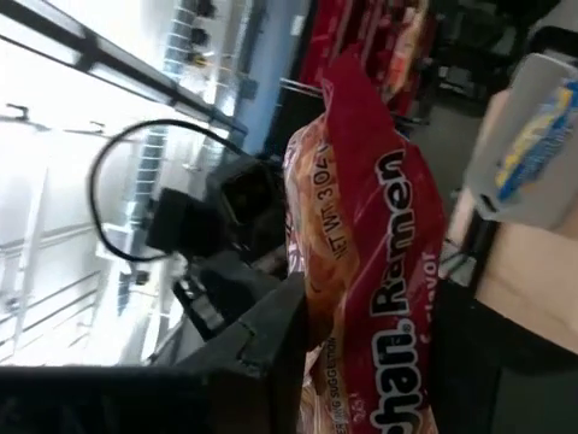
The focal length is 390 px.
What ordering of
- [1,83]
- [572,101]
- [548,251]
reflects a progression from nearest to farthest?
[572,101], [548,251], [1,83]

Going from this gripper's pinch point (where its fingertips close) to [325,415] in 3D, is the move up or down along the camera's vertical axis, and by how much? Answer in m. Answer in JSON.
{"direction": "down", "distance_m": 0.024}

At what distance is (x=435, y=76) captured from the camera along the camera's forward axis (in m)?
2.596

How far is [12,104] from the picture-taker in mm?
2491

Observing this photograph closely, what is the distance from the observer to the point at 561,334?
0.403 metres

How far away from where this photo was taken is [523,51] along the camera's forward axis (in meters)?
2.435

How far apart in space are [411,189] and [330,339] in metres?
0.035

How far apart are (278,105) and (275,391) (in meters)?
4.662

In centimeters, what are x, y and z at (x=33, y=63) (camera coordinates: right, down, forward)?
(-160.1, -96.3, 253.7)

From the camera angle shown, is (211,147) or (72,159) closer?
(72,159)

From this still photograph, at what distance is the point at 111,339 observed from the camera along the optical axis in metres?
4.158

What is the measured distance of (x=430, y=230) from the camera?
77mm

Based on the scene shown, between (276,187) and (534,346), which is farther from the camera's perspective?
(276,187)

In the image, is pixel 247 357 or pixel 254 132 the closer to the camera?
pixel 247 357

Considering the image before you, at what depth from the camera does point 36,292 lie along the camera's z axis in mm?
3256

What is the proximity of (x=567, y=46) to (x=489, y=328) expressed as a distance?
0.669 meters

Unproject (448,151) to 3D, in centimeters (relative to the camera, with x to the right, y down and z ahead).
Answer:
(139.4, -57.2, 331.2)

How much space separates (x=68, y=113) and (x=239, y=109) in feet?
6.735

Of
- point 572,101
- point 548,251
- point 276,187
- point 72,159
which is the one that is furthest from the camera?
point 72,159

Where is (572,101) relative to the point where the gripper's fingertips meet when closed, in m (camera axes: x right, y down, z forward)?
(0.267, -0.135, 0.262)

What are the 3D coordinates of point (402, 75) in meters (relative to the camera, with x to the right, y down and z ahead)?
(0.812, -1.007, 2.724)

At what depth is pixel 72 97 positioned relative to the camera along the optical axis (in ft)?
9.783

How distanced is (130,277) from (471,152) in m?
3.529

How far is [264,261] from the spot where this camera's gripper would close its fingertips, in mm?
208

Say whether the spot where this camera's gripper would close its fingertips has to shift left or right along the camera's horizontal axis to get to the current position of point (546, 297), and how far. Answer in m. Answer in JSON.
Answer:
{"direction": "right", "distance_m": 0.291}

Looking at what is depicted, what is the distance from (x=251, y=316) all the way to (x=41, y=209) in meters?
3.404

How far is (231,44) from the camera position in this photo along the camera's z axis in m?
4.416
